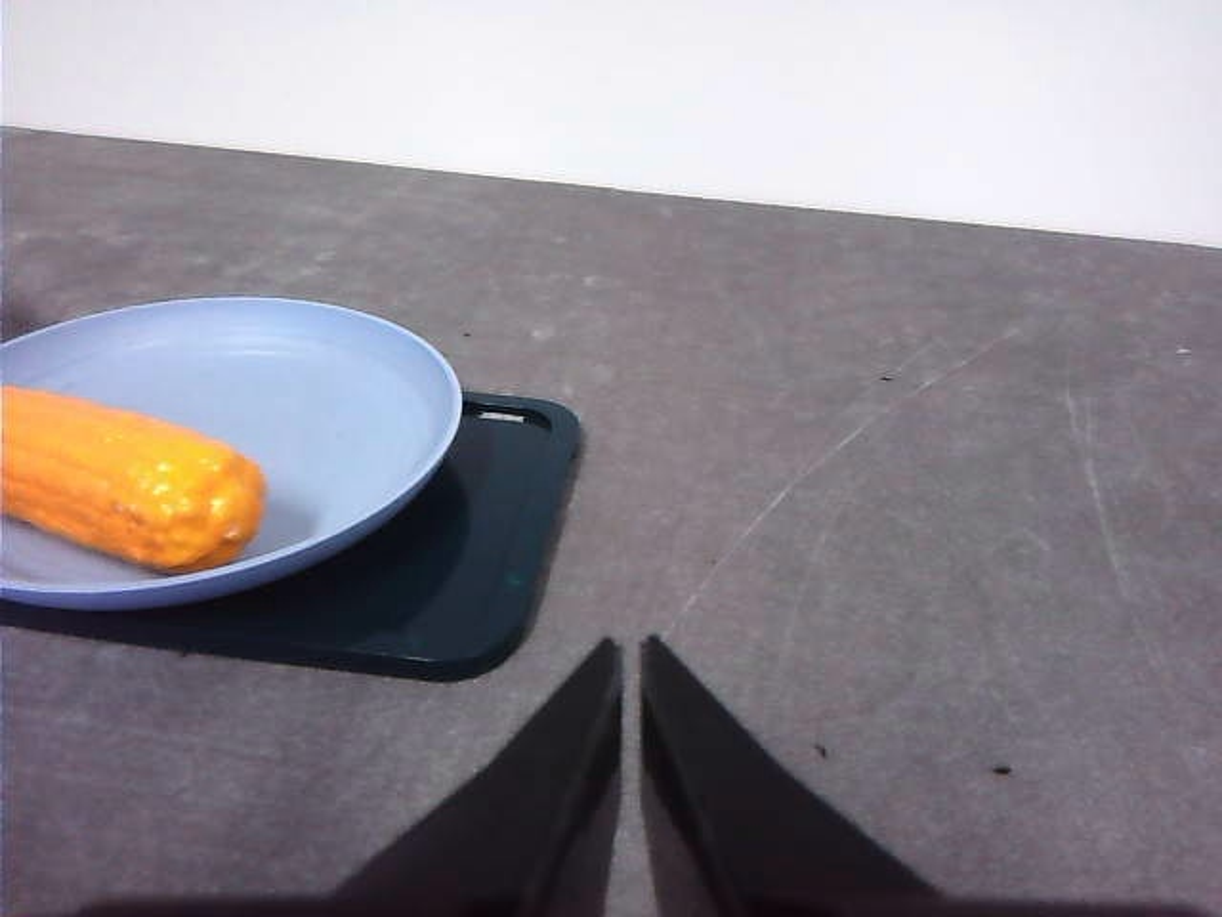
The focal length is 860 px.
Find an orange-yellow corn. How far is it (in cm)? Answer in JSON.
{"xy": [117, 486], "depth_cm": 26.0}
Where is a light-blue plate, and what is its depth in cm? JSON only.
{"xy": [304, 390], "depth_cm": 39.2}
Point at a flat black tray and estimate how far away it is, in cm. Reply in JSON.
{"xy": [468, 574], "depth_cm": 30.2}
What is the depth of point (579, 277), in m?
0.545
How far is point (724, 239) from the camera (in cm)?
63.0
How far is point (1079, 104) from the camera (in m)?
0.641
